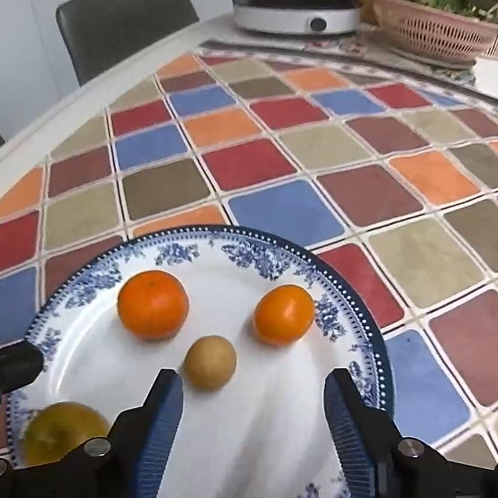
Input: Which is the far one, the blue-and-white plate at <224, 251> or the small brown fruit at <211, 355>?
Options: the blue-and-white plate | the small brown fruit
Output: the blue-and-white plate
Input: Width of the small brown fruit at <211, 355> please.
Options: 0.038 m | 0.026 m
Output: 0.026 m
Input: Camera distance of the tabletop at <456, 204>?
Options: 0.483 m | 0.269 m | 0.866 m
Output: 0.269 m
